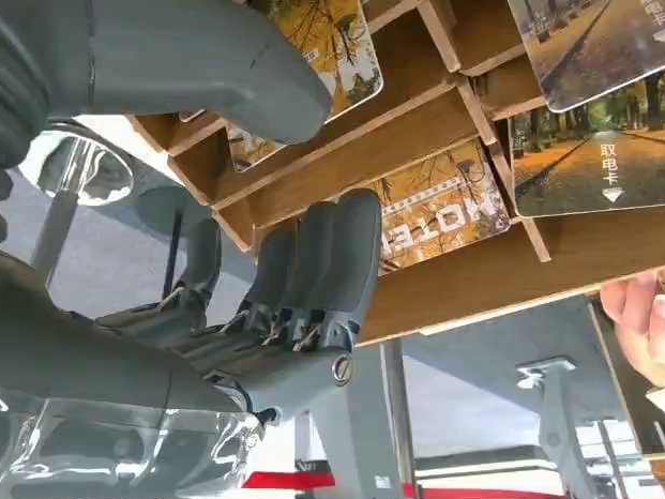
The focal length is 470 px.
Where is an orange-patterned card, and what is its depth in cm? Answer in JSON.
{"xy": [442, 203], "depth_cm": 17.3}
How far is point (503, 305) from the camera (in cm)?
18.4
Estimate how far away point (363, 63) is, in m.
0.136
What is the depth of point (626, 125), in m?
0.143
